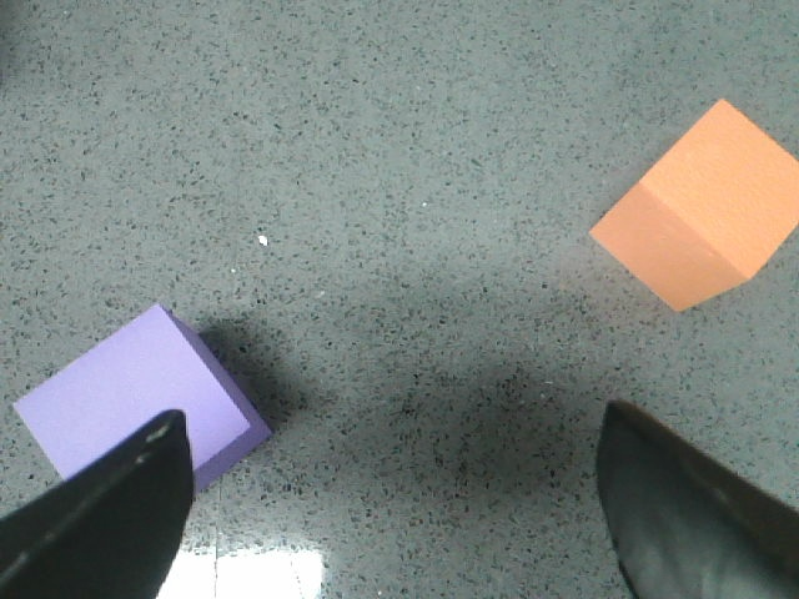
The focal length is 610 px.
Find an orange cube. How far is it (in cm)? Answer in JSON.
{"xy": [712, 211], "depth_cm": 26.0}
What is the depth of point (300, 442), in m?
0.28
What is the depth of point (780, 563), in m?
0.07
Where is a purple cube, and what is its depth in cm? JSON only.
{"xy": [154, 367], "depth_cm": 22.8}
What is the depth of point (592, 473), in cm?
28.8
